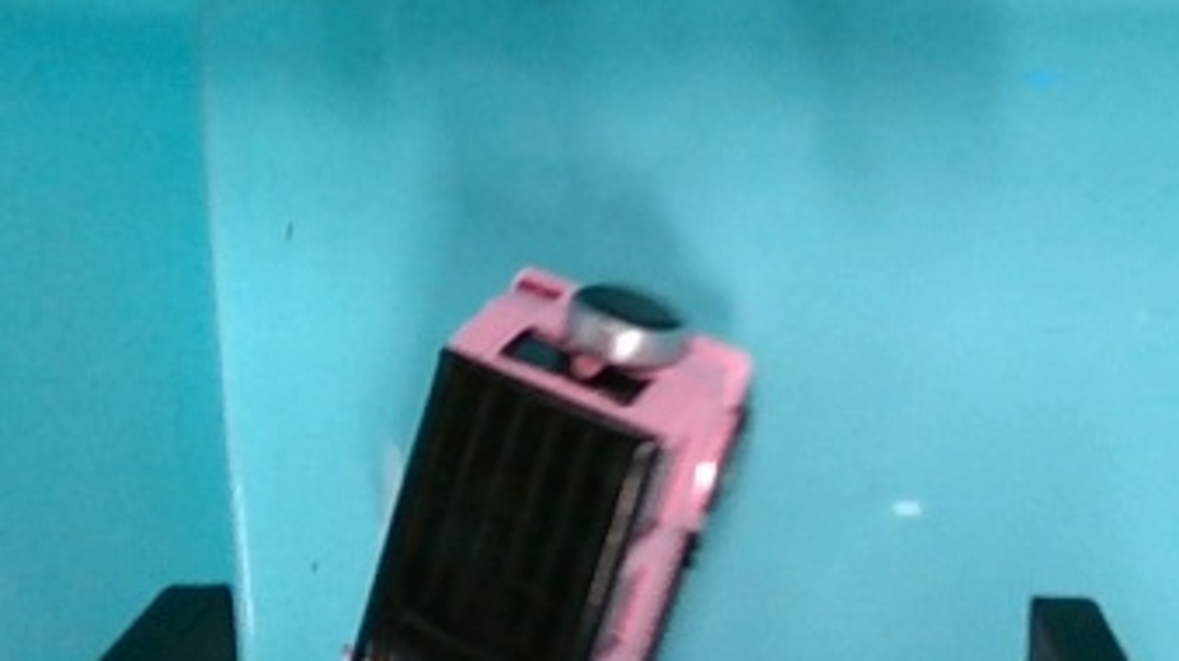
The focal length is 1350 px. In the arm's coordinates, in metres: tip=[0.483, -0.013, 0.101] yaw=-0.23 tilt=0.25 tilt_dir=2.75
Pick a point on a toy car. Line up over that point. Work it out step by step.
Toy car: at (579, 422)
Going straight down, the gripper lands at: (799, 404)
Gap right in the image: about -0.026 m
Gap up in the image: about 0.010 m
Image right, in the arm's axes = (cos(yaw), sin(yaw)) = (cos(-0.23), sin(-0.23)) = (0.974, -0.228)
Image up, in the arm's axes = (-sin(yaw), cos(yaw)) = (0.228, 0.974)
Move = gap right * image right + gap up * image up = -0.026 * (0.974, -0.228) + 0.010 * (0.228, 0.974) = (-0.023, 0.016) m
Goal = tip + move = (0.483, -0.013) + (-0.023, 0.016) = (0.460, 0.003) m
Length of the move = sqrt((-0.023)^2 + 0.016^2) = 0.028 m
Lined up before moving (within 0.02 m)? 0.028 >= 0.02, so no
